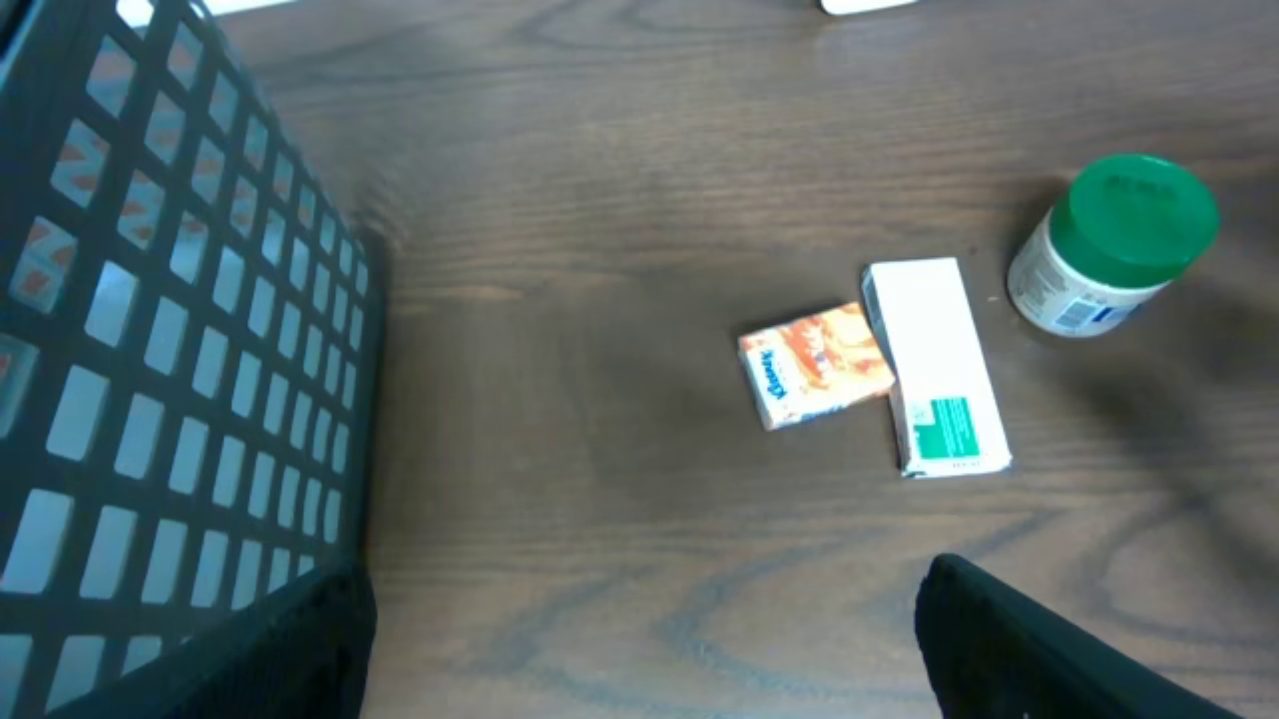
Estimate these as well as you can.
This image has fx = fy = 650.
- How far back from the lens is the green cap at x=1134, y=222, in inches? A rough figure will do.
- Maybe 12 in.
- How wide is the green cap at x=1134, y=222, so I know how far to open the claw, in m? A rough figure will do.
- Roughly 0.07 m.
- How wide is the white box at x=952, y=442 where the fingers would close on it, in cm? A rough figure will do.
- The white box at x=952, y=442: about 5 cm.
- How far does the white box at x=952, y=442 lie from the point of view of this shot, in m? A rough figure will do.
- Its depth is about 0.34 m.
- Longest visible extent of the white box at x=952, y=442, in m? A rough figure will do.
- close to 0.12 m
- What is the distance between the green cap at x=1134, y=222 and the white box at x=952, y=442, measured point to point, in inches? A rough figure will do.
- It's about 5 in.
